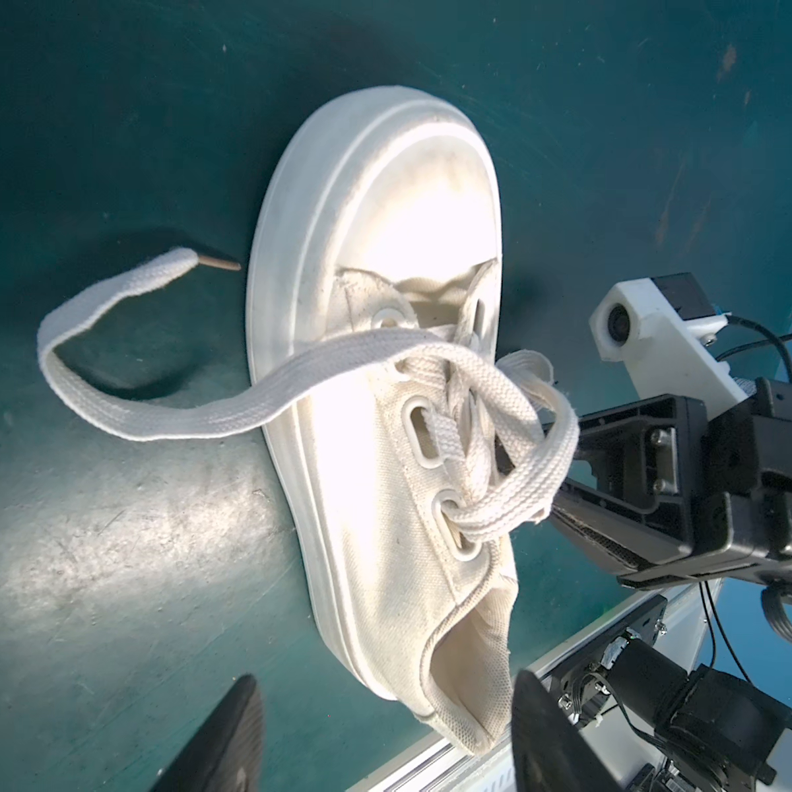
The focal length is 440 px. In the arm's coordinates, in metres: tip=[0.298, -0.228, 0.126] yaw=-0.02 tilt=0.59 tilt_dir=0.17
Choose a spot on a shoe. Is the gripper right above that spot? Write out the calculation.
Shoe: at (383, 400)
Spot straight below the gripper: (228, 468)
Gap right in the picture ≈ 0.043 m
Gap up in the picture ≈ 0.033 m
Picture right, in the arm's axes = (cos(yaw), sin(yaw)) = (cos(-0.02), sin(-0.02)) = (1.000, -0.020)
Picture up, in the arm's axes = (-sin(yaw), cos(yaw)) = (0.020, 1.000)
Move = gap right * picture right + gap up * picture up = 0.043 * (1.000, -0.020) + 0.033 * (0.020, 1.000) = (0.044, 0.032) m
Goal = tip + move = (0.298, -0.228) + (0.044, 0.032) = (0.342, -0.196) m
Length of the move = sqrt(0.044^2 + 0.032^2) = 0.054 m
Lined up (within 0.02 m)? 0.054 >= 0.02, so no
